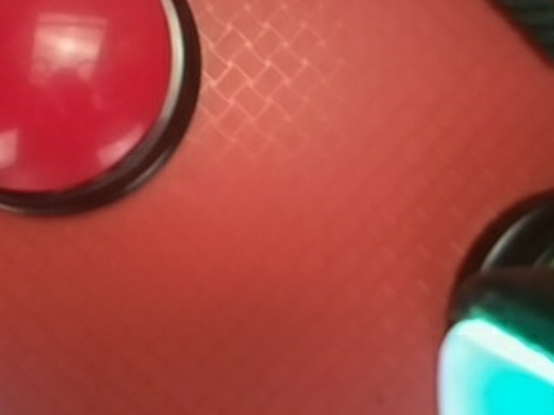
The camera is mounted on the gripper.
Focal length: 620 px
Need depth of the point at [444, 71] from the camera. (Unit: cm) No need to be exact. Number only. 20
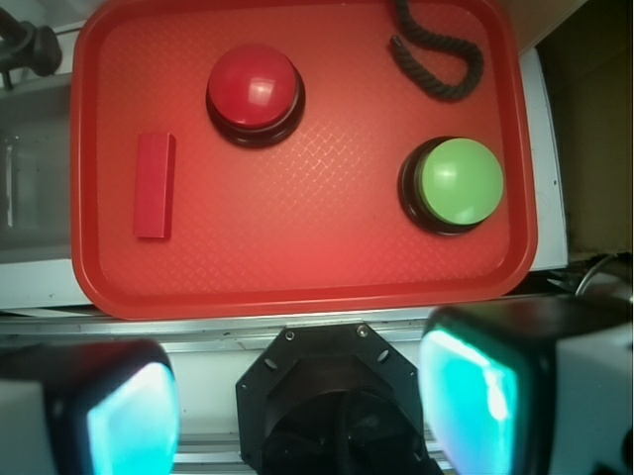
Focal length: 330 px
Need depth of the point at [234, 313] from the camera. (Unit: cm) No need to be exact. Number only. 28
